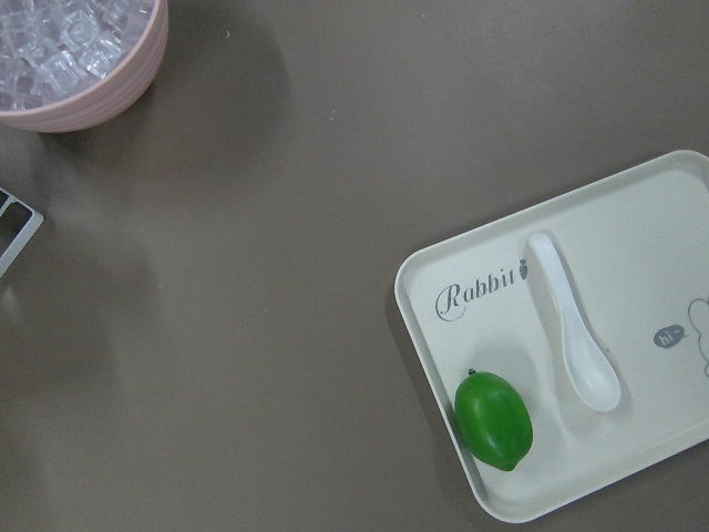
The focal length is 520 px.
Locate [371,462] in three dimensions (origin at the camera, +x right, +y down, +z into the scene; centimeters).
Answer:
(1.3, 15.2, 40.5)

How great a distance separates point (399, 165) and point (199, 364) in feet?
0.781

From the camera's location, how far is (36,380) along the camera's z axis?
1.346 ft

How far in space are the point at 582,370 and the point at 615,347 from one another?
0.037m

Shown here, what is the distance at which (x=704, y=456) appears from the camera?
411 mm

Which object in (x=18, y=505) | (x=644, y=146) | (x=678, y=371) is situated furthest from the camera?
(x=644, y=146)

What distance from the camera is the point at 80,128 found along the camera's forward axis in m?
0.416

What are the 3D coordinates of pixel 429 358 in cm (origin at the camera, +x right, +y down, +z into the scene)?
(6.0, 7.2, 41.6)

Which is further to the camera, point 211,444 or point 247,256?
point 247,256

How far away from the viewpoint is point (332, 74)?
1.541 ft

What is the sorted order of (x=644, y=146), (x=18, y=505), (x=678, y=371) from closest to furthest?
(x=18, y=505)
(x=678, y=371)
(x=644, y=146)

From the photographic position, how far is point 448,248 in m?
0.435

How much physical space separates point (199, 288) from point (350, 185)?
0.508 feet

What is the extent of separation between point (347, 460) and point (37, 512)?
0.788 feet

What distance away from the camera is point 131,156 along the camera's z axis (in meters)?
0.449

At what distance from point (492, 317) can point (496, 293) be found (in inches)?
0.83

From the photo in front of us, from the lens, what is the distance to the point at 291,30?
0.477m

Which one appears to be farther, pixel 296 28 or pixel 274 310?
pixel 296 28

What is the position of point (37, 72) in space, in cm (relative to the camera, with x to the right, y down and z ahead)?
(-25.4, -15.7, 40.9)

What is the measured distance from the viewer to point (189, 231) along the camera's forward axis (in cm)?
43.8

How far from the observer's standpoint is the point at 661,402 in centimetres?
41.8

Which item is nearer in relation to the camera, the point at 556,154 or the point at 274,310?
the point at 274,310

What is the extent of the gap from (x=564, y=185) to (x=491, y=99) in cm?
10.2
